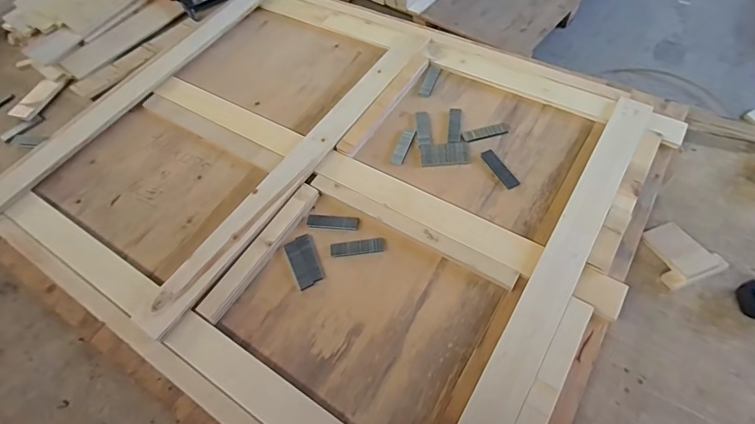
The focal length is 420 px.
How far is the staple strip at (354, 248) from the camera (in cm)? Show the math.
Endpoints: (330, 250), (386, 244)
True size ≈ 11.2 cm
Apparent size = √((386 - 330)² + (250 - 244)²) = 56 px
Distance from the camera = focal length · true size / apparent size = 420 · 11.2 / 56 = 84.0 cm
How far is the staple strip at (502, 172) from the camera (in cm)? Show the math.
Endpoints: (484, 151), (515, 187)
True size ≈ 10.3 cm
Apparent size = √((515 - 484)² + (187 - 151)²) = 48 px
Distance from the camera = focal length · true size / apparent size = 420 · 10.3 / 48 = 90.1 cm
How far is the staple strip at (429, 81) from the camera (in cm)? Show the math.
Endpoints: (435, 66), (424, 97)
True size ≈ 8.4 cm
Apparent size = √((435 - 424)² + (97 - 66)²) = 33 px
Distance from the camera = focal length · true size / apparent size = 420 · 8.4 / 33 = 106.9 cm
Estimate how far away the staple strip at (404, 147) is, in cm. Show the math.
Endpoints: (410, 129), (394, 165)
True size ≈ 9.1 cm
Apparent size = √((410 - 394)² + (165 - 129)²) = 39 px
Distance from the camera = focal length · true size / apparent size = 420 · 9.1 / 39 = 98.0 cm
